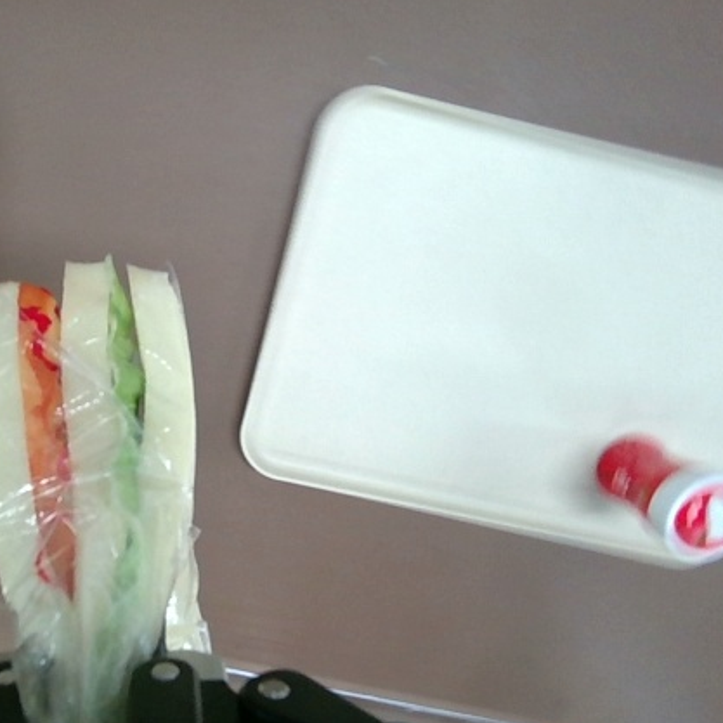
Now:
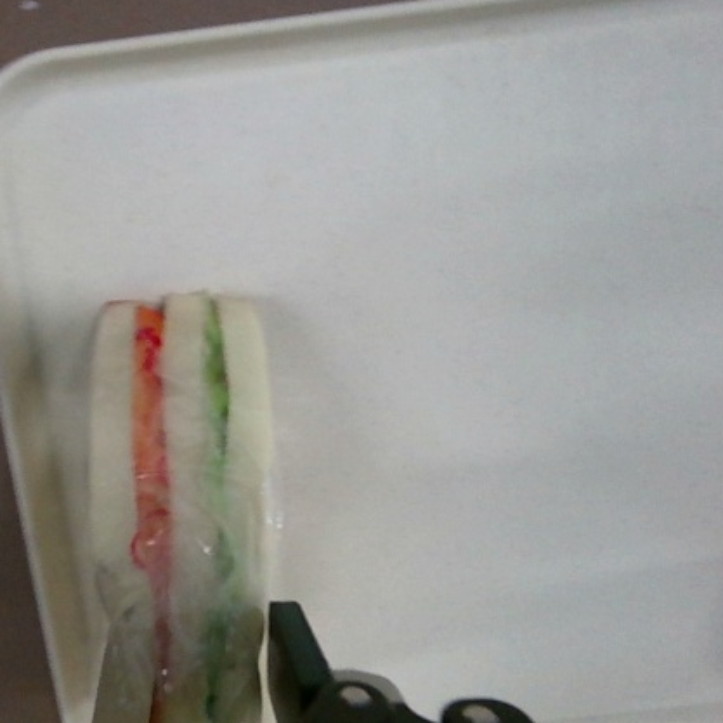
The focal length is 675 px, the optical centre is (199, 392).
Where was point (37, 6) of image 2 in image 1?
[386, 64]
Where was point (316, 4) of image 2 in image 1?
[506, 108]
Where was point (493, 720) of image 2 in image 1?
on the gripper
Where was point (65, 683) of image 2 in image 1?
[255, 392]
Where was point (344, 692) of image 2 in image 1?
on the gripper
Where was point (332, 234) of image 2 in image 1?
[470, 216]
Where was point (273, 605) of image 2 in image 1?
on the gripper
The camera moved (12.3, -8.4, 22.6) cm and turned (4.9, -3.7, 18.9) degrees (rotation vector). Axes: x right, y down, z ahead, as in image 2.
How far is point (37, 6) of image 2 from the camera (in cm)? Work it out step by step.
In image 1: (386, 64)
Lens distortion: small
Corrected for the turn = (386, 64) rotated by (-4.9, 3.7, -18.9) degrees = (319, 80)
Disparity in x = 319 - 37 = 282 px
Pixels from centre = 319 - 199 = 120 px
Depth = (focal length · move right - pixels from centre · move ahead) / disparity = (675 · 12.3 - 120 · 22.6) / 282 = (8302.5 - 2712) / 282 = 5590.5 / 282 = 19.8 cm
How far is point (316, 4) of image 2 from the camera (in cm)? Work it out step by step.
In image 1: (506, 108)
Lens distortion: small
Corrected for the turn = (506, 108) rotated by (-4.9, 3.7, -18.9) degrees = (447, 77)
Disparity in x = 447 - 316 = 131 px
Pixels from centre = 447 - 199 = 248 px
Depth = (focal length · move right - pixels from centre · move ahead) / disparity = (675 · 12.3 - 248 · 22.6) / 131 = (8302.5 - 5604.8) / 131 = 2697.7 / 131 = 20.6 cm
